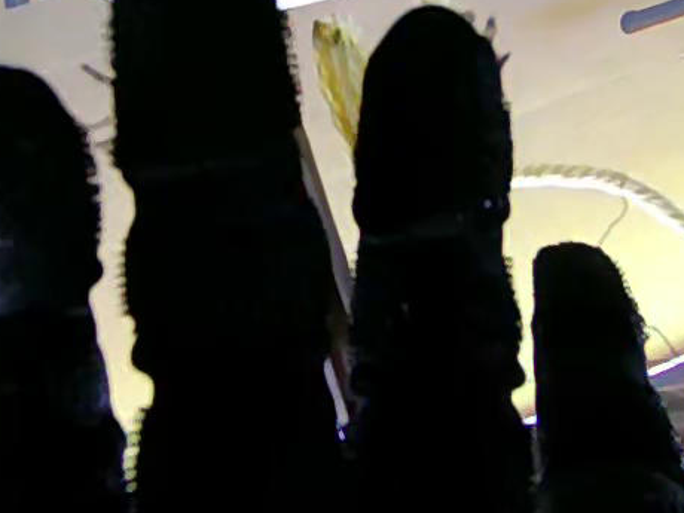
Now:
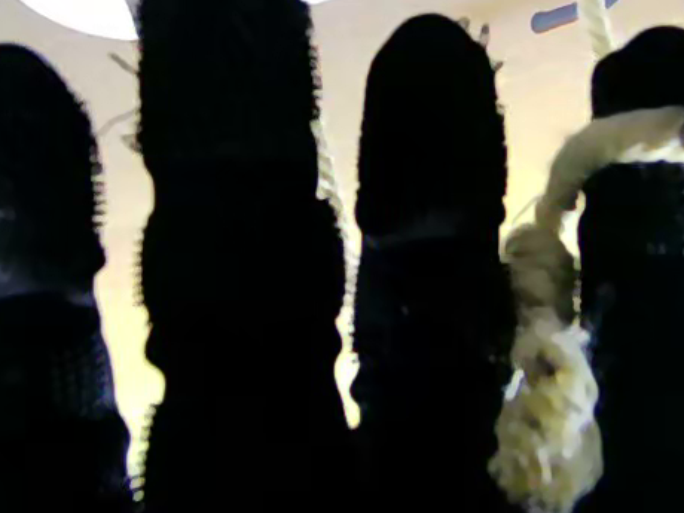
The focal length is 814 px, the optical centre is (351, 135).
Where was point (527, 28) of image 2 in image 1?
[616, 28]
